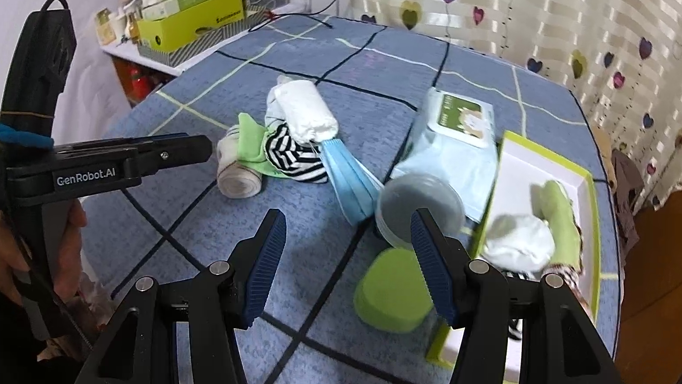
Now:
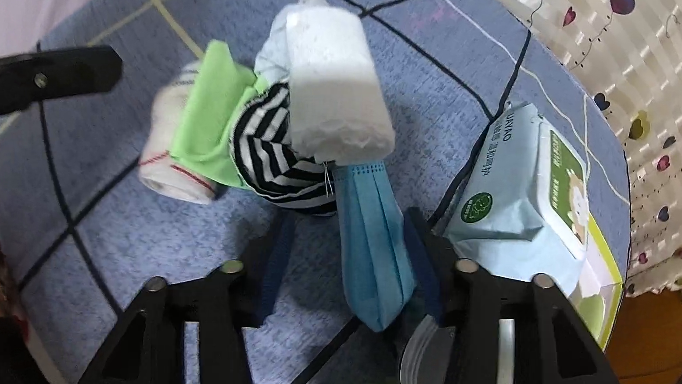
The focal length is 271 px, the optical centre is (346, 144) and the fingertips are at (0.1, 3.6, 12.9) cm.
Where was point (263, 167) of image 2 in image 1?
[284, 162]
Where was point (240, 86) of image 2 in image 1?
[261, 130]
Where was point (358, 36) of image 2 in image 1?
[318, 93]
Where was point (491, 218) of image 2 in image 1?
[413, 148]
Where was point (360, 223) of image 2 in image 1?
[340, 174]
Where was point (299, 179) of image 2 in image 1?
[304, 162]
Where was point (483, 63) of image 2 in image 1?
[407, 81]
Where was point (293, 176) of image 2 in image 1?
[301, 161]
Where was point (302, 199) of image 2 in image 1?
[308, 171]
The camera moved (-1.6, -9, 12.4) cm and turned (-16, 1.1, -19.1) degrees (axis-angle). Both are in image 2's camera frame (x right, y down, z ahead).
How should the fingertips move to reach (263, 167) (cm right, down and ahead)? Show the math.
In image 1: (284, 162)
Lens distortion: small
Without the rotation = (284, 162) rotated by (16, -1.1, 19.1) degrees = (287, 63)
Disparity in y = 63 − 167 = -104 px
Pixels from centre = 63 − 144 = -81 px
Depth = (focal length × move down − pixels from centre × move ahead) ÷ disparity = (271 × (-9) − (-81) × 12.4) ÷ (-104) = (-2439 − (-1004.4)) ÷ (-104) = -1434.6 ÷ (-104) = 13.8 cm
Right of the camera ≈ -4.4 cm
Down from the camera ≈ 1.2 cm
From the fingertips = (right, down, depth) − fingertips = (-4.4, 1.2, 13.8) − (0.1, 3.6, 12.9) = (-4.5, -2.4, 0.9) cm
Would closing now pinch that exact spot? no
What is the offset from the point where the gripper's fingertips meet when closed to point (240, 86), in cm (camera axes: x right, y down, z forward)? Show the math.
In image 1: (261, 130)
Lens distortion: small
Without the rotation = (261, 130) rotated by (16, -1.1, 19.1) degrees = (272, 21)
Disparity in y = 21 − 86 = -65 px
Pixels from centre = 21 − 144 = -123 px
Depth = (focal length × move down − pixels from centre × move ahead) ÷ disparity = (271 × (-9) − (-123) × 12.4) ÷ (-65) = (-2439 − (-1525.2)) ÷ (-65) = -913.8 ÷ (-65) = 14.1 cm
Right of the camera ≈ -5.9 cm
Down from the camera ≈ -3.2 cm
From the fingertips = (right, down, depth) − fingertips = (-5.9, -3.2, 14.1) − (0.1, 3.6, 12.9) = (-6.0, -6.8, 1.2) cm
Would closing now pinch that exact spot? no
